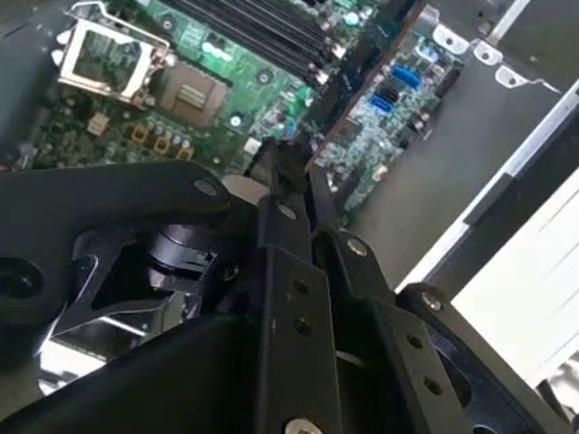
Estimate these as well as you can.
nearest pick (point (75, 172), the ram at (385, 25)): Point (75, 172)
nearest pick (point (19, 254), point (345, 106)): Point (19, 254)
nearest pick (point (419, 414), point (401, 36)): Point (419, 414)
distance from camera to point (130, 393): 7cm
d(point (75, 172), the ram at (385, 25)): 9cm
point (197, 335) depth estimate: 8cm
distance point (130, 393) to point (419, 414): 4cm
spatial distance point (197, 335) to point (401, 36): 9cm
